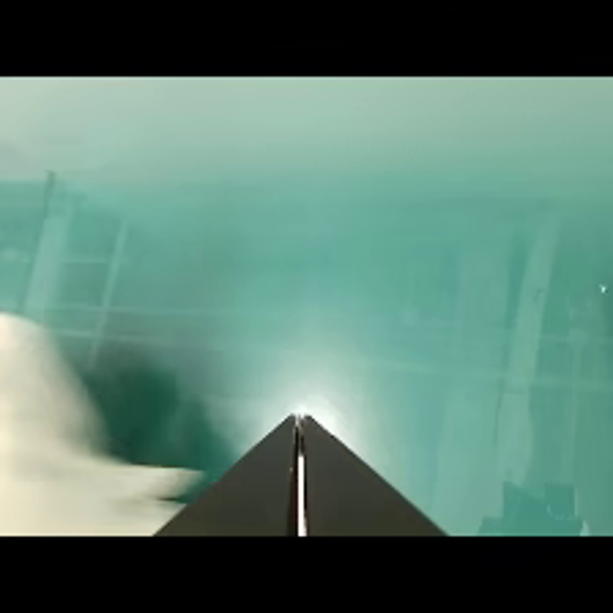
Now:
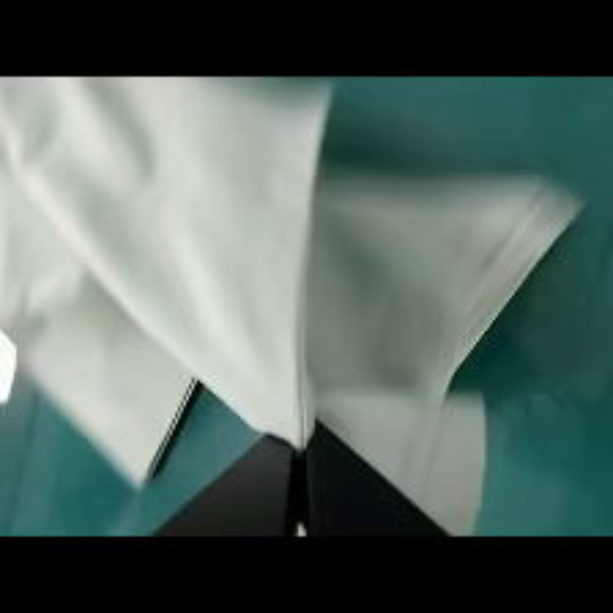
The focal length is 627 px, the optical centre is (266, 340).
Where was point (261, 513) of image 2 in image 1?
on the gripper
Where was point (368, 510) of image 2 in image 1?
on the gripper
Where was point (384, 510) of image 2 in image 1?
on the gripper
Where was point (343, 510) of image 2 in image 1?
on the gripper
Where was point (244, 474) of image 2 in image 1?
on the gripper
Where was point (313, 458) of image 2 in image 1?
on the gripper
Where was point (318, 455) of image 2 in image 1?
on the gripper
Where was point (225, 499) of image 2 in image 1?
on the gripper
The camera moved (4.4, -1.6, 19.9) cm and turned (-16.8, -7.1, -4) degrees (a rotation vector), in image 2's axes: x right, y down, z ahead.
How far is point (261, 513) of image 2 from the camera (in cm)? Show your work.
Match in image 1: it moves with the camera, so can't triangulate
Estimated depth ≈ 11.2 cm
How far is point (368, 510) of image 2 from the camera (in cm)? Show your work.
Match in image 1: it moves with the camera, so can't triangulate
Estimated depth ≈ 11.0 cm
